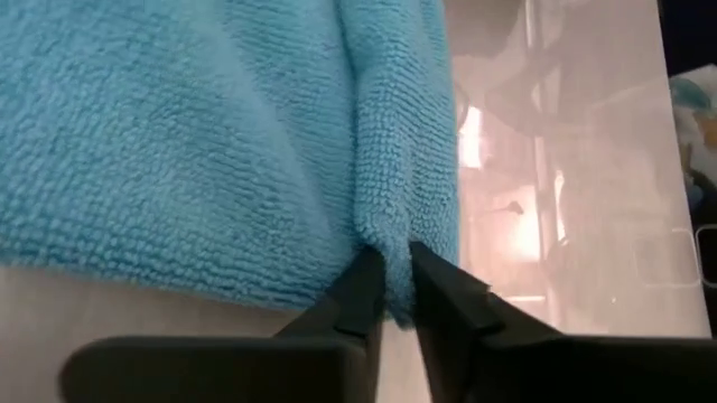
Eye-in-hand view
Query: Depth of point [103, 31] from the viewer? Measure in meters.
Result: 0.086 meters
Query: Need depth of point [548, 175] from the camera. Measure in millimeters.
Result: 172 millimeters
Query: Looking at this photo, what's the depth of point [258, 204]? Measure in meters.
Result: 0.097 meters
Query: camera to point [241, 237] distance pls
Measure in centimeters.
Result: 9.4 centimeters
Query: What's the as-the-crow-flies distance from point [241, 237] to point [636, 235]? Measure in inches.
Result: 9.2 inches
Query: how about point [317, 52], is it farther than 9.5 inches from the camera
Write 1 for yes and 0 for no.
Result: 0
